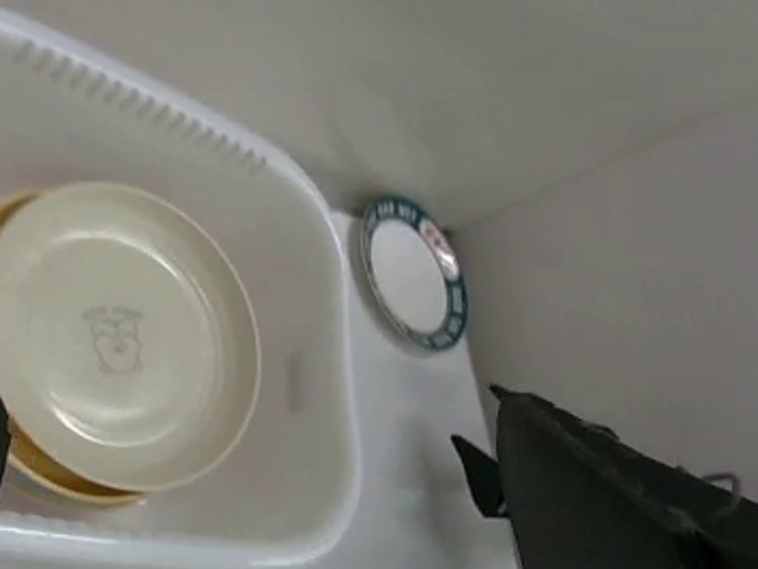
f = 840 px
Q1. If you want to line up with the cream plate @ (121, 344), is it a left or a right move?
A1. Left.

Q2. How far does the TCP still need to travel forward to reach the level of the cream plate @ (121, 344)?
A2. 244 millimeters.

